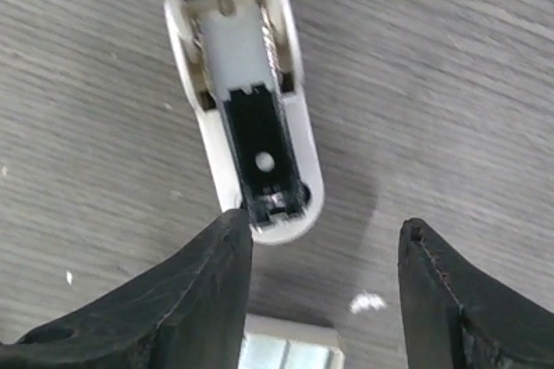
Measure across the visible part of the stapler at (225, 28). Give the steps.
Real span ≈ 2.7 cm
Edge pixels: (170, 39), (292, 17)
Apparent span = sqrt((292 - 170)^2 + (39 - 17)^2) = 124 px
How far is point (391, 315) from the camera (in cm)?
18.0
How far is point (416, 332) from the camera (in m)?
0.11
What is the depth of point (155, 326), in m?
0.08
